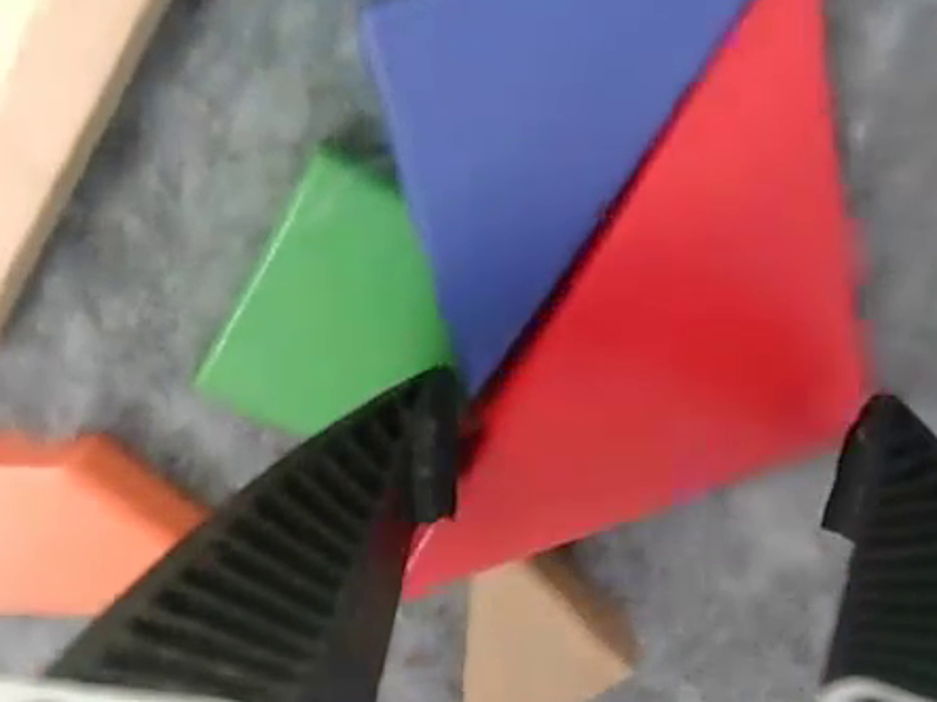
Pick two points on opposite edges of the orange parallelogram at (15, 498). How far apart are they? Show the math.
Real span ≈ 2.6 cm
Endpoints: (11, 613), (18, 432)
Apparent span = √((18 - 11)² + (613 - 432)²) = 181 px
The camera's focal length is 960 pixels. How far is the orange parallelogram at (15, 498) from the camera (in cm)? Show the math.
Depth = focal length × real span / apparent span = 960 × 2.6 / 181 = 13.8 cm
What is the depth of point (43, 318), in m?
0.126
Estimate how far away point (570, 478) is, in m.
0.125
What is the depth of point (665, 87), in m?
0.108
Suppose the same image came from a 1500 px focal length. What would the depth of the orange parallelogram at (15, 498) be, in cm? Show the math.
Depth = focal length × real span / apparent span = 1500 × 2.6 / 181 = 21.5 cm
